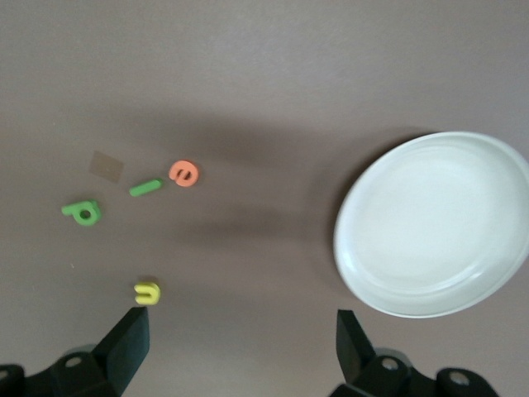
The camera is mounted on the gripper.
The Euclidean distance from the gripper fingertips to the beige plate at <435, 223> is 251 millimetres.
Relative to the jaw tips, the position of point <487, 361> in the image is lower.
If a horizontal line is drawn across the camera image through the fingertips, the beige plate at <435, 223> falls above it.
